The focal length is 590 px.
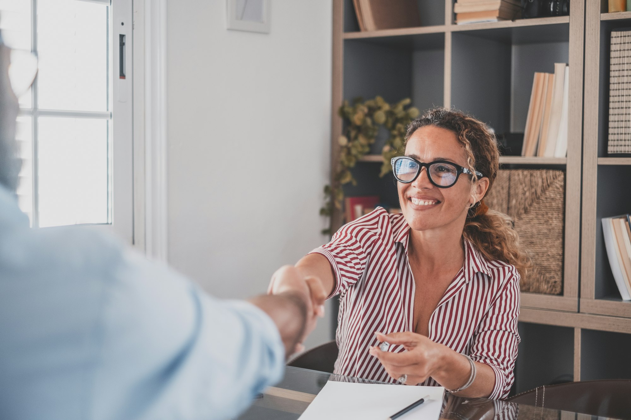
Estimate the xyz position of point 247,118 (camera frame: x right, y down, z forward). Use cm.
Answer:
(-28, -38, 244)

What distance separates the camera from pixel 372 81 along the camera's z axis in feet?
9.67

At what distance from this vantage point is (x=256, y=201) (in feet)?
8.17

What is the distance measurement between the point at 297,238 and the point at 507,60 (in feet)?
4.33

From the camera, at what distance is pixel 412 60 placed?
10.2 ft

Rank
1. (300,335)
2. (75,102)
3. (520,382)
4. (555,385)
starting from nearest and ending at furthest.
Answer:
1. (300,335)
2. (555,385)
3. (75,102)
4. (520,382)

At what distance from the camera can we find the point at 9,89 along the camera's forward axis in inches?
19.7

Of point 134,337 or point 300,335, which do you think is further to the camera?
point 300,335

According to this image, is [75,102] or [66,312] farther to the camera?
[75,102]

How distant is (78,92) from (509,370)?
158cm

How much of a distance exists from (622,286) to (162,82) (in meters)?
1.92

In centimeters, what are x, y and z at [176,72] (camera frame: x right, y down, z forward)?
(-51, -51, 217)

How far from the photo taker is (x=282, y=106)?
258 cm

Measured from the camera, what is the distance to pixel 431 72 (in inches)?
120

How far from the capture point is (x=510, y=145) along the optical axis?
2.52 meters

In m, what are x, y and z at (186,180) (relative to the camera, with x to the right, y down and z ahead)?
(-0.49, -0.11, 2.23)

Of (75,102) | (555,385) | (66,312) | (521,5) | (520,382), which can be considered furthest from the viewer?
(520,382)

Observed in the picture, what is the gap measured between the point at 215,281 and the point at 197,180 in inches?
16.2

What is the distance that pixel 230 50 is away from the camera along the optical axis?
235cm

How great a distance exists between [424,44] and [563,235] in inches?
45.8

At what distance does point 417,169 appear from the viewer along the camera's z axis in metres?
1.59

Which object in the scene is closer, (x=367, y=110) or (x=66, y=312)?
(x=66, y=312)

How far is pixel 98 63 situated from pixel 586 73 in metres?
1.81
